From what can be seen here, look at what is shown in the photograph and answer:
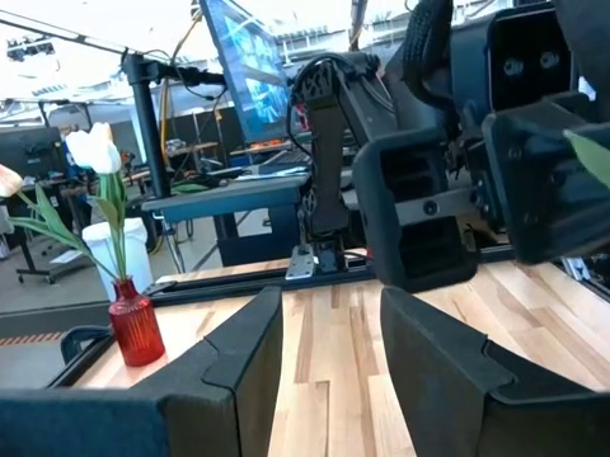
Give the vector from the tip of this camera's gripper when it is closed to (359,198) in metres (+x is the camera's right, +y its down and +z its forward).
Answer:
(0.013, -0.032, 0.049)

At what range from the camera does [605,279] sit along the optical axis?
2.290 feet

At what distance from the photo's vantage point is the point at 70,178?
4.423m

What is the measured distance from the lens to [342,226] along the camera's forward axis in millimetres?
702

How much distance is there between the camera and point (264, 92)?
124.2 cm

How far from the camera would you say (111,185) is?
508 mm

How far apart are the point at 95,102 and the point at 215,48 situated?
4.722 meters

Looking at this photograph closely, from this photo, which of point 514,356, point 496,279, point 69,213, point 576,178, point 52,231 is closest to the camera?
point 514,356

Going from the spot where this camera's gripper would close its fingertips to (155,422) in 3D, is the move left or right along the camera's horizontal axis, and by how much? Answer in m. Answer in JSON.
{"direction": "left", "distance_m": 0.020}

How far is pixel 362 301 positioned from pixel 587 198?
21.06 inches

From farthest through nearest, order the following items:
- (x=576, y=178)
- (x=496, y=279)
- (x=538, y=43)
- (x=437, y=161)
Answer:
1. (x=496, y=279)
2. (x=538, y=43)
3. (x=437, y=161)
4. (x=576, y=178)

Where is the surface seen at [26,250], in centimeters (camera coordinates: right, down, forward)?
(-301.9, 24.2, 434.5)

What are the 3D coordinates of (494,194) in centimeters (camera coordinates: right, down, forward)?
(7.1, -1.3, 15.5)

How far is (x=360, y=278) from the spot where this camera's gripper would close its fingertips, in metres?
0.641

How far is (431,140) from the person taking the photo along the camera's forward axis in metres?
0.164

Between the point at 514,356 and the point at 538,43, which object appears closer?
the point at 514,356

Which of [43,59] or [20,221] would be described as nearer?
[20,221]

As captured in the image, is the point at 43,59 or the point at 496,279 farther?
the point at 43,59

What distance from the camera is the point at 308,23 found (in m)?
4.451

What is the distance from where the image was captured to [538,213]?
14.8cm

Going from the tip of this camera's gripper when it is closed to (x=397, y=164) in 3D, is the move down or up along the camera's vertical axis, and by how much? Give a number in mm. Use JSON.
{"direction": "up", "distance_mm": 45}

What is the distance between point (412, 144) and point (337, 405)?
35.1 cm

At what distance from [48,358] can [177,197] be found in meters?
2.055

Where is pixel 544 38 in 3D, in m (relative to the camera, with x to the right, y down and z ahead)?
(0.107, -0.085, 0.185)

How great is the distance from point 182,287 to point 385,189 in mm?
723

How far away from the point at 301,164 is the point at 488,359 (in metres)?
1.201

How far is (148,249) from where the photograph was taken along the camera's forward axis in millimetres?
3471
